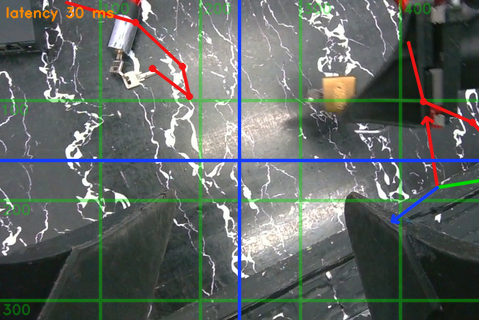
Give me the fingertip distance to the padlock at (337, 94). 17.8 centimetres
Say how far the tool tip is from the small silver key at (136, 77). 26.4 centimetres
